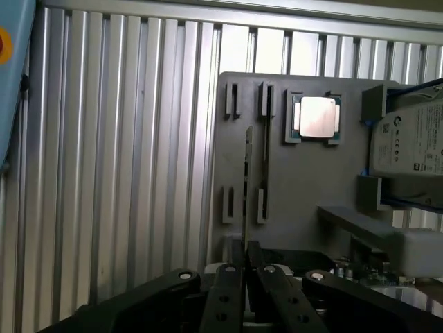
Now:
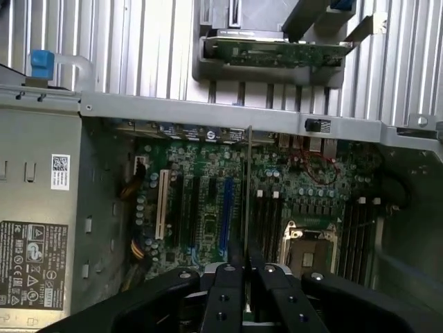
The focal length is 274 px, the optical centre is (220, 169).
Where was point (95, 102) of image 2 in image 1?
out of view
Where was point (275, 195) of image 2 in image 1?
out of view
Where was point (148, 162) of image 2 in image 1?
out of view
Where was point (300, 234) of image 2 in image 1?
out of view
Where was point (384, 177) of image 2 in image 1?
out of view
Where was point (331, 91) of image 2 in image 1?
hidden
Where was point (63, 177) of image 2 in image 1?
out of view
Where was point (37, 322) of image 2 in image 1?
out of view
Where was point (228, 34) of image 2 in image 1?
hidden
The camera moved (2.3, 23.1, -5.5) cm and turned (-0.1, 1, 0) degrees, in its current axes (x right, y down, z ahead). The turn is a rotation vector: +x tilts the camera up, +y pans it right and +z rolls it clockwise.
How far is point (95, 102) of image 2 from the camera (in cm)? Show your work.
Same point in image 1: out of view, so can't triangulate
Estimated depth ≈ 19.3 cm
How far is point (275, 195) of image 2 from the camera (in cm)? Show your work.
Same point in image 1: out of view, so can't triangulate
Estimated depth ≈ 34.2 cm
